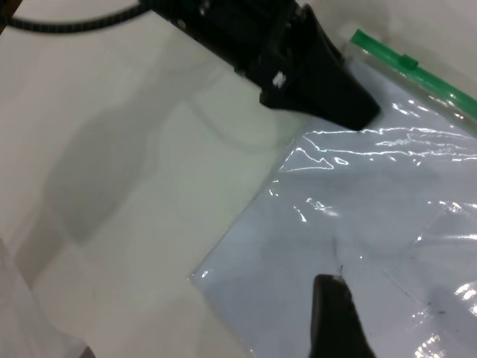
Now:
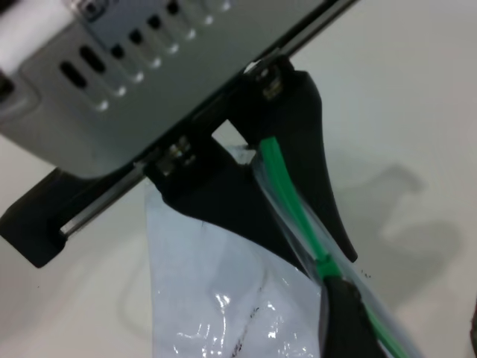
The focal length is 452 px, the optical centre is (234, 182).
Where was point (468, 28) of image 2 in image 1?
out of view
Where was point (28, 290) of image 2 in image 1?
[115, 230]
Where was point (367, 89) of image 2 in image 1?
out of view
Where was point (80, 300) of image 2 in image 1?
[162, 227]
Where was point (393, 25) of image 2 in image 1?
out of view
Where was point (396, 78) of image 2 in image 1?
out of view
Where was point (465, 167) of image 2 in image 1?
out of view
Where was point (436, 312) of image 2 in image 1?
out of view
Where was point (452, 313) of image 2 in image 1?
out of view
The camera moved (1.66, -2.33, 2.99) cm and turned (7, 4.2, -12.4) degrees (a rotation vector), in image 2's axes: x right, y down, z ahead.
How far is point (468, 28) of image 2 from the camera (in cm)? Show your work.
Same point in image 1: out of view, so can't triangulate
Depth by eye ~ 34.7 cm
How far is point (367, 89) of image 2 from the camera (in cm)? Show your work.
Same point in image 1: out of view, so can't triangulate
Depth by eye ~ 35.6 cm
